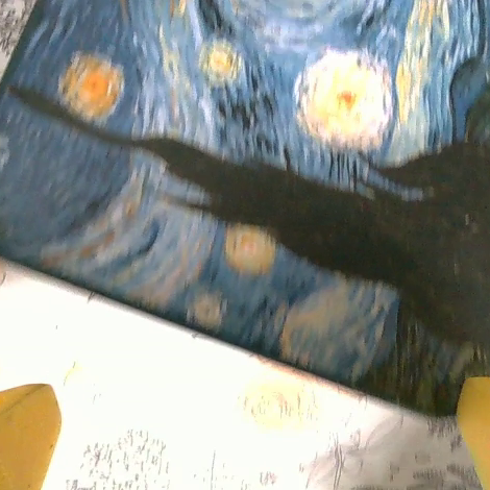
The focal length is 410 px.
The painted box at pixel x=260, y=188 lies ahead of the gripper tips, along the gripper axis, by 1.7 cm.
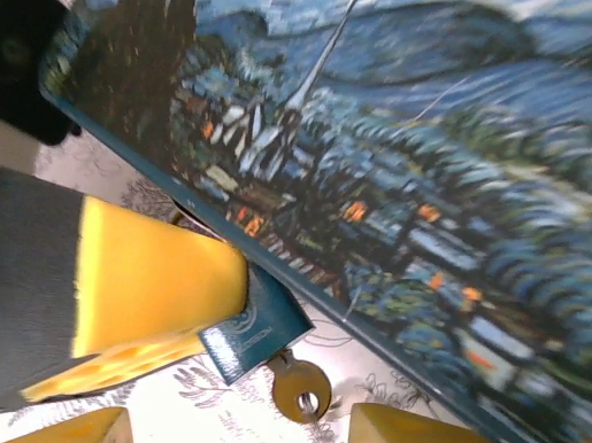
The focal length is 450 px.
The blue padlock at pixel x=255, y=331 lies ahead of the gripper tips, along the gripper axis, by 1.6 cm.
